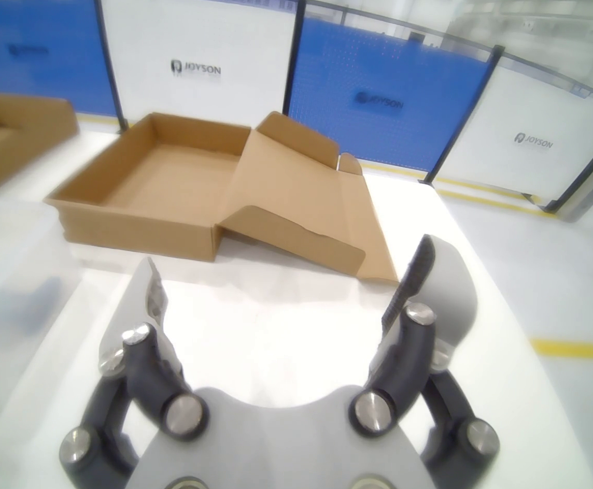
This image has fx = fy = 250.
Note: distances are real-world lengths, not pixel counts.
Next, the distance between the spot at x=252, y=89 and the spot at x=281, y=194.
2082 millimeters
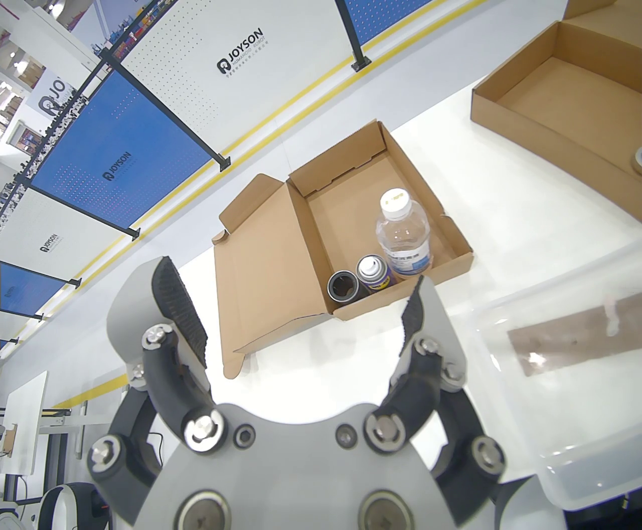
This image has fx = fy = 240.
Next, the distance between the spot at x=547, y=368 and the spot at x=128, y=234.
3542 millimeters
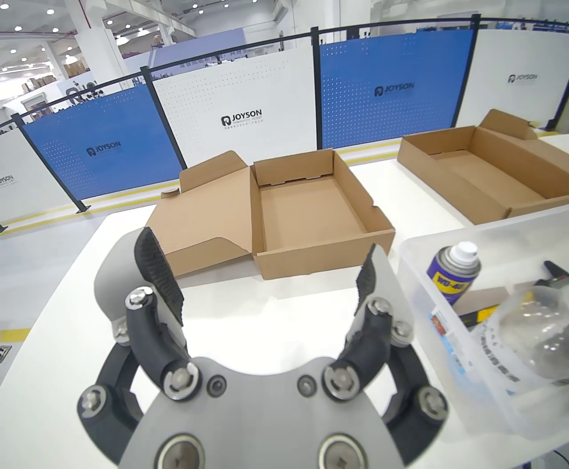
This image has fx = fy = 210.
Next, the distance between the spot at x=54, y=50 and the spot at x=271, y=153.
2876 millimeters
